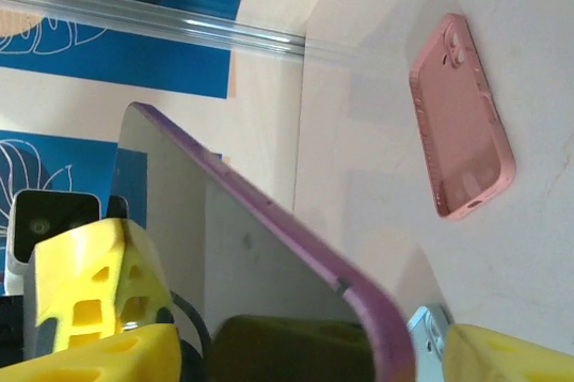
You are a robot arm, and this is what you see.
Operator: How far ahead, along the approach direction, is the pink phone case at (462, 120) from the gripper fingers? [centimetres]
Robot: The pink phone case at (462, 120): 23.1 centimetres.
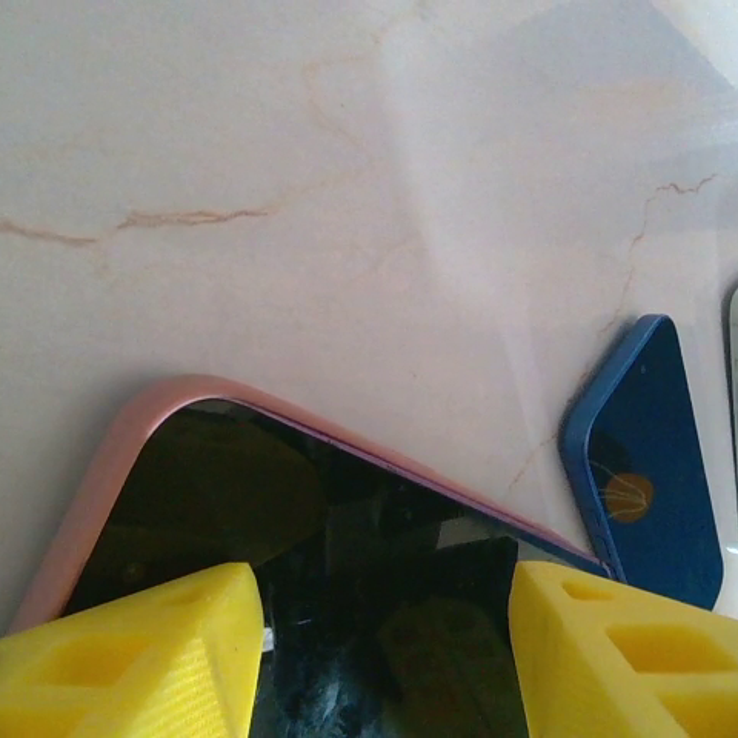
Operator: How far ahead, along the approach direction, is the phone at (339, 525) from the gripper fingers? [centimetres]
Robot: The phone at (339, 525): 1.7 centimetres.
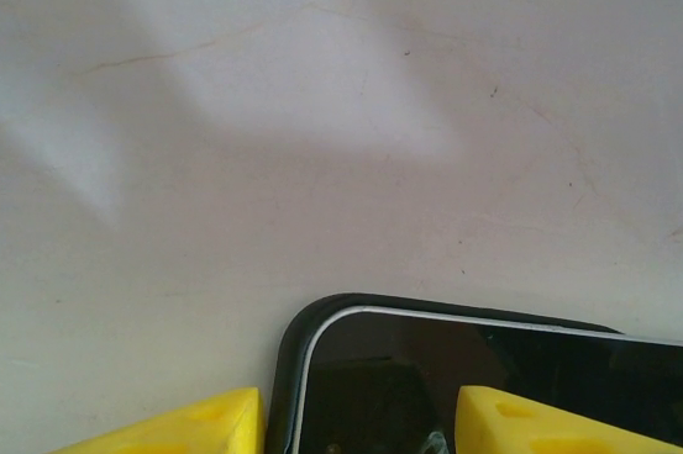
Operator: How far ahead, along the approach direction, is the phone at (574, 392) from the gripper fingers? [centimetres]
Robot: The phone at (574, 392): 2.5 centimetres.
